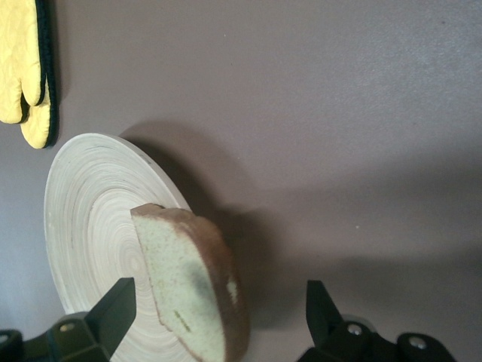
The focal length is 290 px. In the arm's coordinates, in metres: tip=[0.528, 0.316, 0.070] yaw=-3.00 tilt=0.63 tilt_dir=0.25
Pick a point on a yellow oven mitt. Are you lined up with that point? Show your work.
Yellow oven mitt: pixel (27, 81)
Going straight down, the gripper lands at: (234, 280)
Gap right in the picture ~ -0.352 m
Gap up in the picture ~ 0.152 m
Picture right, in the arm's axes = (cos(yaw), sin(yaw)) = (cos(-3.00), sin(-3.00)) = (-0.990, -0.141)
Picture up, in the arm's axes = (-sin(yaw), cos(yaw)) = (0.141, -0.990)
Move = gap right * picture right + gap up * picture up = -0.352 * (-0.990, -0.141) + 0.152 * (0.141, -0.990) = (0.370, -0.101) m
New position = tip + move = (0.528, 0.316) + (0.370, -0.101) = (0.898, 0.215) m
Length of the move = sqrt(0.370**2 + (-0.101)**2) = 0.384 m
Lined up (within 0.02 m)? 0.384 >= 0.02, so no
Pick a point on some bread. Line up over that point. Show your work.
Bread: pixel (190, 262)
Going straight down, the gripper lands at: (234, 280)
Gap right in the picture ~ -0.032 m
Gap up in the picture ~ 0.005 m
Picture right, in the arm's axes = (cos(yaw), sin(yaw)) = (cos(-3.00), sin(-3.00)) = (-0.990, -0.141)
Picture up, in the arm's axes = (-sin(yaw), cos(yaw)) = (0.141, -0.990)
Move = gap right * picture right + gap up * picture up = -0.032 * (-0.990, -0.141) + 0.005 * (0.141, -0.990) = (0.032, 0.000) m
New position = tip + move = (0.528, 0.316) + (0.032, 0.000) = (0.560, 0.316) m
Length of the move = sqrt(0.032**2 + 0.000**2) = 0.032 m
Already lined up (within 0.02 m)? 0.032 >= 0.02, so no
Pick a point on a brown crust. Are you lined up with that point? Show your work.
Brown crust: pixel (205, 234)
Going straight down, the gripper lands at: (234, 280)
Gap right in the picture ~ -0.020 m
Gap up in the picture ~ 0.025 m
Picture right, in the arm's axes = (cos(yaw), sin(yaw)) = (cos(-3.00), sin(-3.00)) = (-0.990, -0.141)
Picture up, in the arm's axes = (-sin(yaw), cos(yaw)) = (0.141, -0.990)
Move = gap right * picture right + gap up * picture up = -0.020 * (-0.990, -0.141) + 0.025 * (0.141, -0.990) = (0.023, -0.022) m
New position = tip + move = (0.528, 0.316) + (0.023, -0.022) = (0.551, 0.294) m
Length of the move = sqrt(0.023**2 + (-0.022)**2) = 0.032 m
Lined up (within 0.02 m)? 0.032 >= 0.02, so no
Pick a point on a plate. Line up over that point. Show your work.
Plate: pixel (101, 176)
Going straight down, the gripper lands at: (234, 280)
Gap right in the picture ~ -0.209 m
Gap up in the picture ~ 0.039 m
Picture right, in the arm's axes = (cos(yaw), sin(yaw)) = (cos(-3.00), sin(-3.00)) = (-0.990, -0.141)
Picture up, in the arm's axes = (-sin(yaw), cos(yaw)) = (0.141, -0.990)
Move = gap right * picture right + gap up * picture up = -0.209 * (-0.990, -0.141) + 0.039 * (0.141, -0.990) = (0.212, -0.009) m
New position = tip + move = (0.528, 0.316) + (0.212, -0.009) = (0.740, 0.307) m
Length of the move = sqrt(0.212**2 + (-0.009)**2) = 0.212 m
Already lined up (within 0.02 m)? 0.212 >= 0.02, so no
